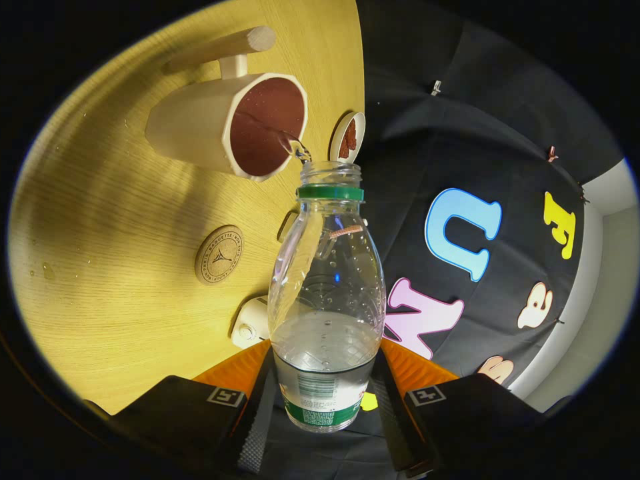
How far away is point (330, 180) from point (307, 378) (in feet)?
0.37

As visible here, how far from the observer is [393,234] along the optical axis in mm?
668

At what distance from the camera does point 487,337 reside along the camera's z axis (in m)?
0.55

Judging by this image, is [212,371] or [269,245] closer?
[212,371]

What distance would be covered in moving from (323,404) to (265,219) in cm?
32.9

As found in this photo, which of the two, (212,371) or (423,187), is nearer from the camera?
(212,371)

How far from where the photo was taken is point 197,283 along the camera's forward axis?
0.796 feet

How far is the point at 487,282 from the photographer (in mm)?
584

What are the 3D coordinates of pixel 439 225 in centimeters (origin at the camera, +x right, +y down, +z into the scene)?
(39.2, -5.8, 64.7)

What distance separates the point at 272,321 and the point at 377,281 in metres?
0.06

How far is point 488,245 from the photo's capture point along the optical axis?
0.60 metres

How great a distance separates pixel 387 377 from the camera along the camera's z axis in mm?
83

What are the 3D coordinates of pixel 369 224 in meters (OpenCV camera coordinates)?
(0.159, -0.058, 0.689)

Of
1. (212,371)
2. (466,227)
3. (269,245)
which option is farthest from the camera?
(466,227)

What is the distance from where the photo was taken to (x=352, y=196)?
0.10m

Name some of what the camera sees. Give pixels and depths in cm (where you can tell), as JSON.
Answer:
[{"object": "wooden table", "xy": [115, 267]}, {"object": "clear plastic bottle", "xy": [327, 280]}, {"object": "round cork coaster", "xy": [219, 255], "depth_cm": 27.1}, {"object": "thin clear stream", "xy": [288, 141]}, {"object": "cream cup", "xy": [228, 123], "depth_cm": 8.9}]

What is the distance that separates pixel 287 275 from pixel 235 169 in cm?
7.3

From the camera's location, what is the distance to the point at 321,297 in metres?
0.09
